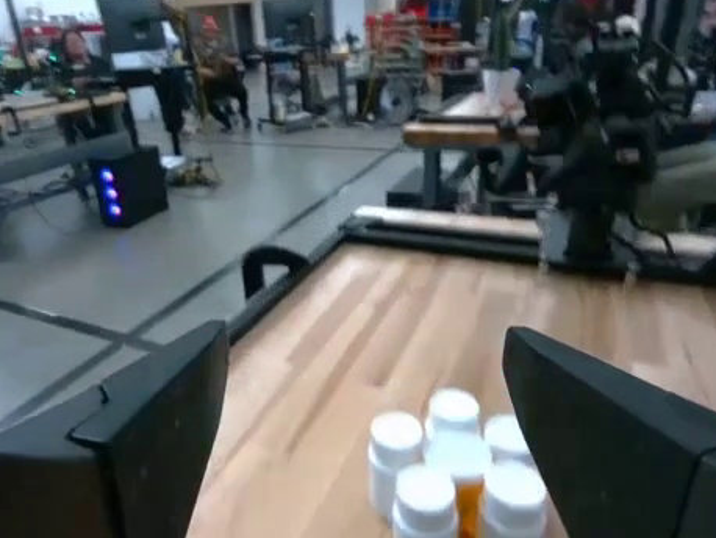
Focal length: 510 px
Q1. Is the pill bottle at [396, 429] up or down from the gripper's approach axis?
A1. down

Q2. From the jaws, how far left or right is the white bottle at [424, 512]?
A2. right by 4.5 centimeters

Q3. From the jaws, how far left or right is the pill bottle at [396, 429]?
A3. right by 3.6 centimeters

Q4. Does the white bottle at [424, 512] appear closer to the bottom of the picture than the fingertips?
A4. yes

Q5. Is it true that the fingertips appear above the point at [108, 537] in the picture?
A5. yes

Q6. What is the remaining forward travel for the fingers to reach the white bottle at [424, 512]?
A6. 13.0 centimeters

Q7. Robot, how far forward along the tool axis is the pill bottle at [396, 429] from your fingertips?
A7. 19.7 centimeters

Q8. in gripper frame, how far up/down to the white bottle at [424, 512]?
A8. down by 18.0 centimeters

